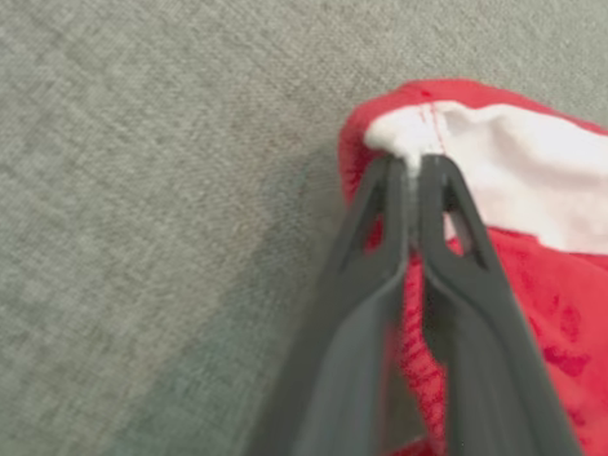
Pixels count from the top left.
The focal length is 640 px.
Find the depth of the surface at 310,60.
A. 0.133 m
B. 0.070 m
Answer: A.
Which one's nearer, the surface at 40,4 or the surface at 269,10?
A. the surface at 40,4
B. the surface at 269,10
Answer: A.
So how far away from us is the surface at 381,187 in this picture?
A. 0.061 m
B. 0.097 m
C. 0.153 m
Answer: B.
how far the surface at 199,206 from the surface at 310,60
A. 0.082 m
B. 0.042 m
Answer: B.
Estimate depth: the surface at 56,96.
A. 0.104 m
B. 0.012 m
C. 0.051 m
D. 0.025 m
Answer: A.
